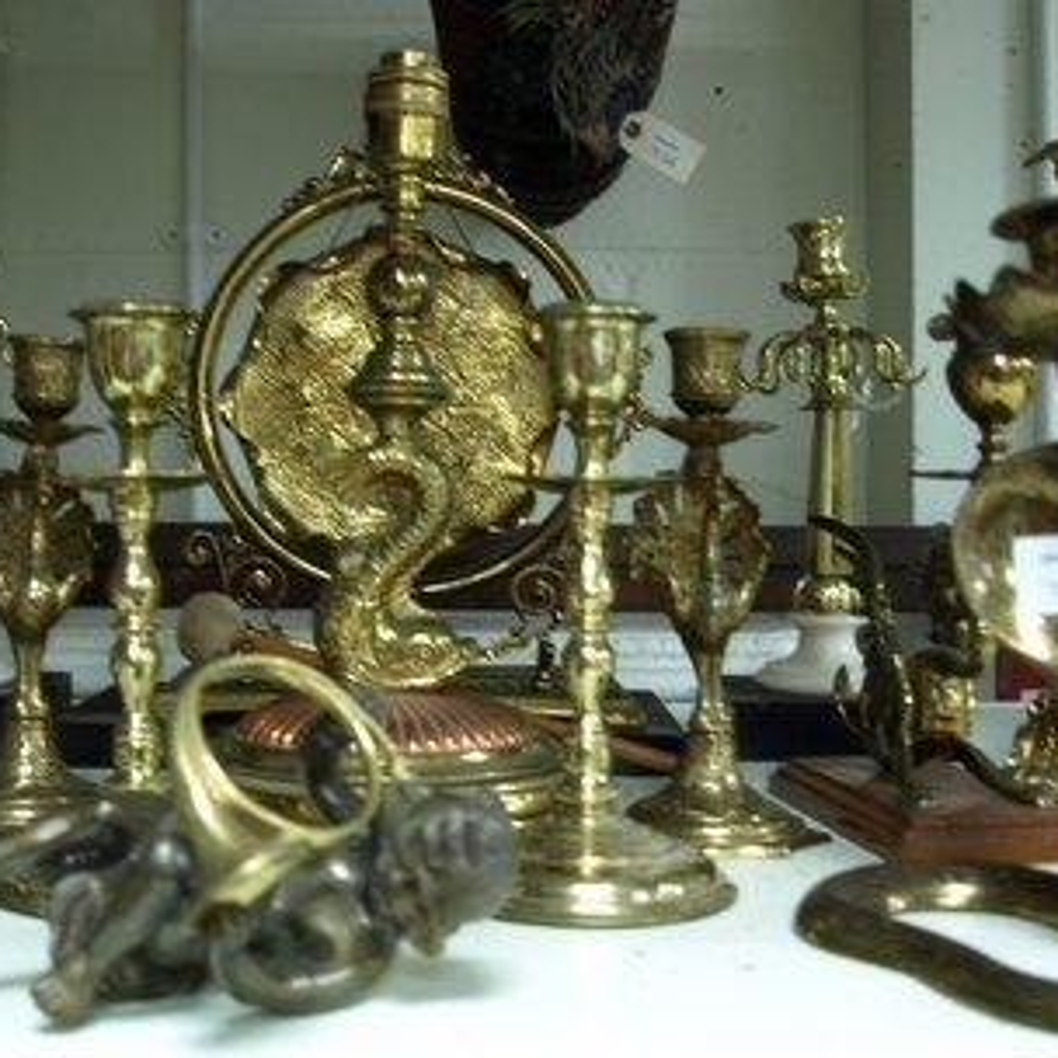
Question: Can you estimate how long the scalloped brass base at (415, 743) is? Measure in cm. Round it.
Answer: 13 centimetres

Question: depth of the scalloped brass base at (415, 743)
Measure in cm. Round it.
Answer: 94 centimetres

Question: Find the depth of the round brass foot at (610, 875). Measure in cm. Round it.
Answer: 87 centimetres

